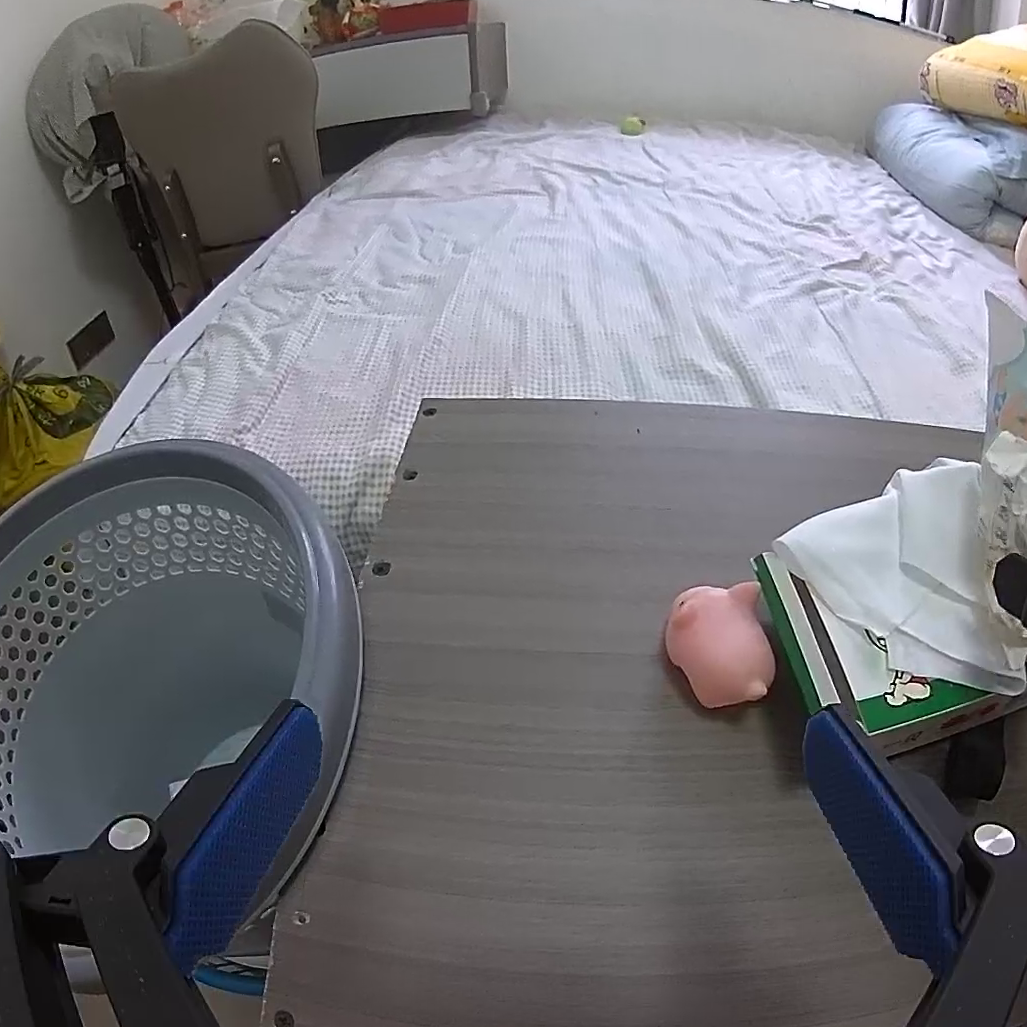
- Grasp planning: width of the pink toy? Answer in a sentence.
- I'd estimate 0.035 meters.
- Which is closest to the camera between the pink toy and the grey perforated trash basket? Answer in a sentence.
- That's the pink toy.
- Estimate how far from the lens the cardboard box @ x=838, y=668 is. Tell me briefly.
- Around 0.177 meters.
